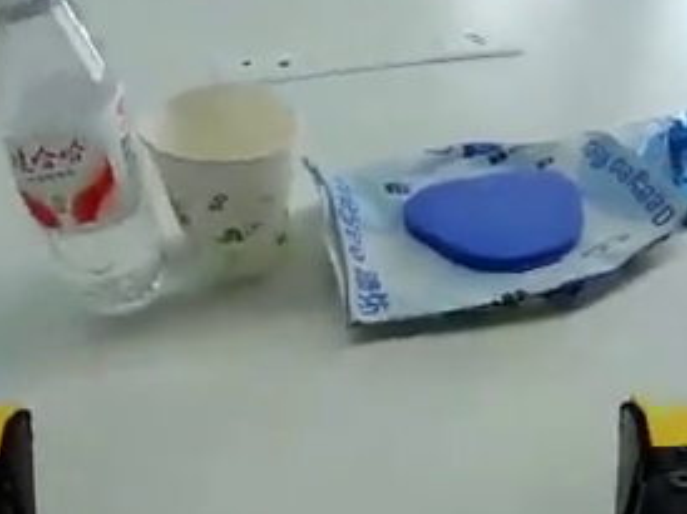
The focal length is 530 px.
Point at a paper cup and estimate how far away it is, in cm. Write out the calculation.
Position in the image: (221, 141)
Opposite edges: (203, 89), (275, 266)
Apparent size = sqrt((275 - 203)^2 + (266 - 89)^2) = 191 px
True size ≈ 9.6 cm
Distance from the camera = focal length * true size / apparent size = 530 * 9.6 / 191 = 26.6 cm
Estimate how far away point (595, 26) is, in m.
0.560
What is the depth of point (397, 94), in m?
0.419
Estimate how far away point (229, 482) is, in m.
0.181
